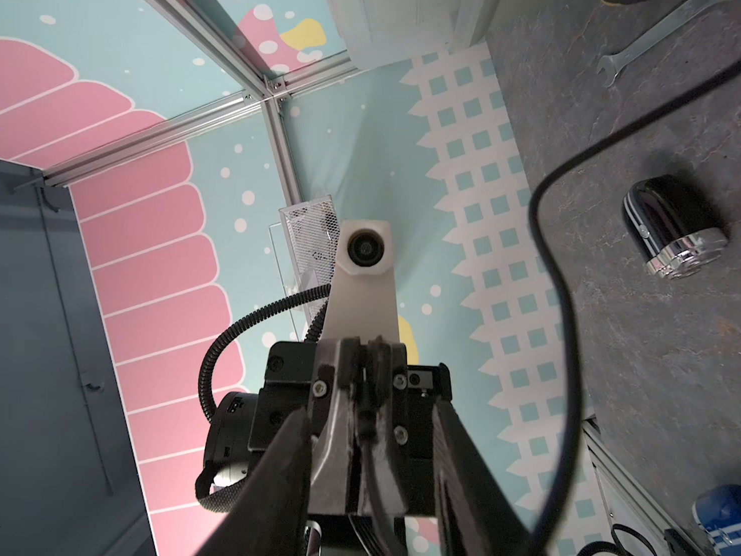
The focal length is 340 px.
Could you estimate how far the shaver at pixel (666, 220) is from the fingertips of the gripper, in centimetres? 27.0 centimetres.
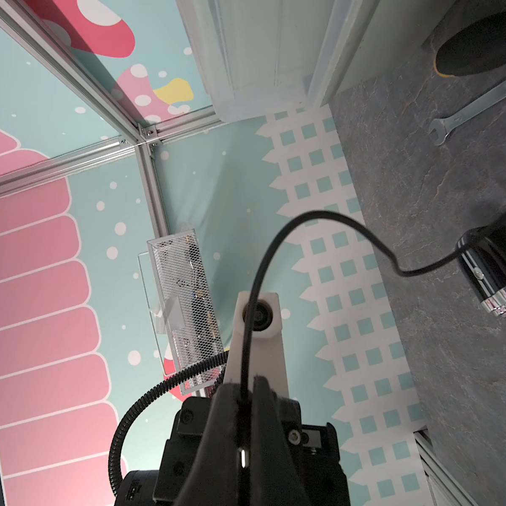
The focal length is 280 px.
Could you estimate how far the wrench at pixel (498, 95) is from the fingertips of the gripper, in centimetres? 28.1 centimetres.
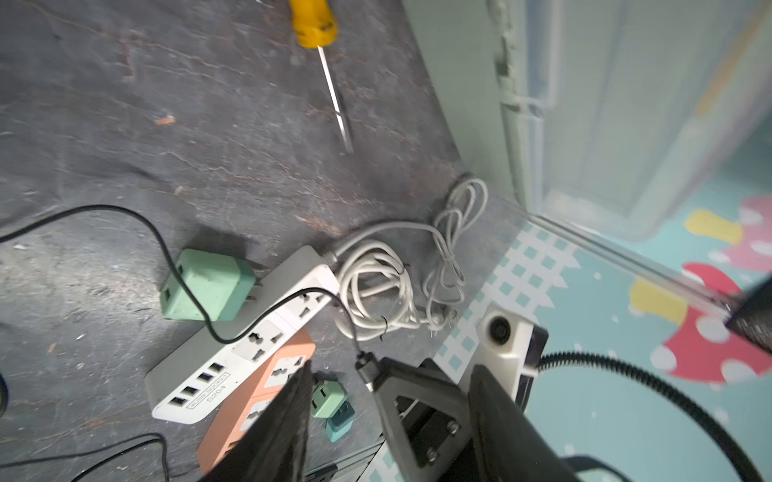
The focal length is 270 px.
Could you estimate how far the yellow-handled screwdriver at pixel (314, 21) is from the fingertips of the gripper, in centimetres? 18.2 centimetres.
